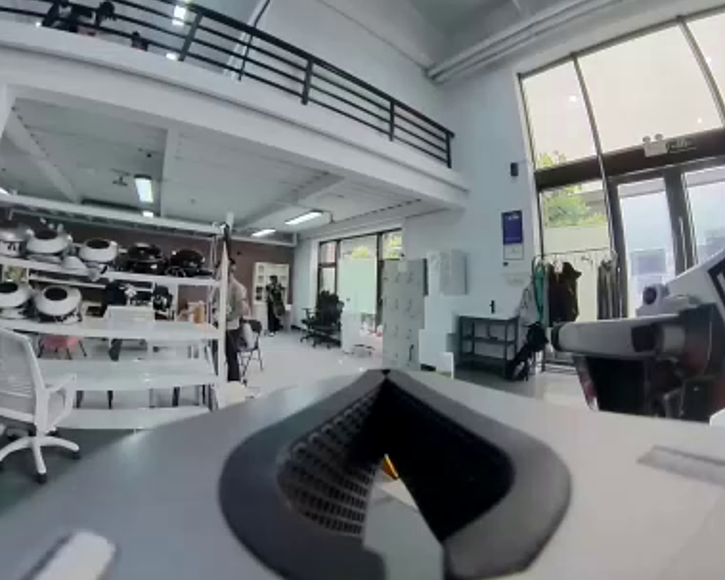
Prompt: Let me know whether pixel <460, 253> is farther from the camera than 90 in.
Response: Yes.

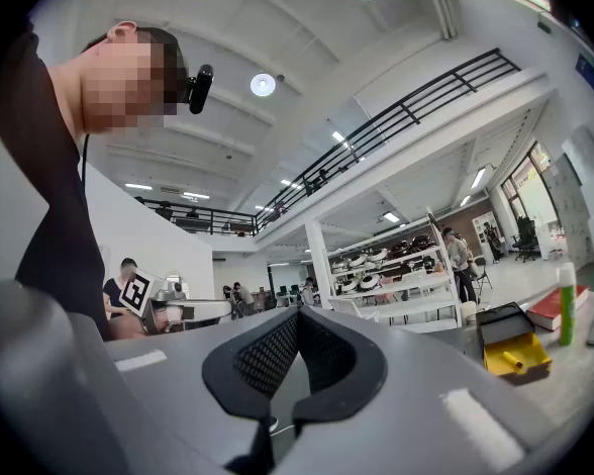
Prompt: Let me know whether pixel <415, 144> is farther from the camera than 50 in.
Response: Yes.

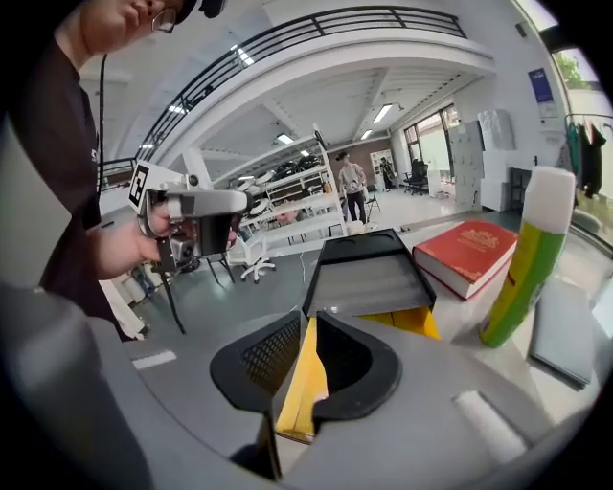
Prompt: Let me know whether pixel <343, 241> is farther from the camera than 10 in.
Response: Yes.

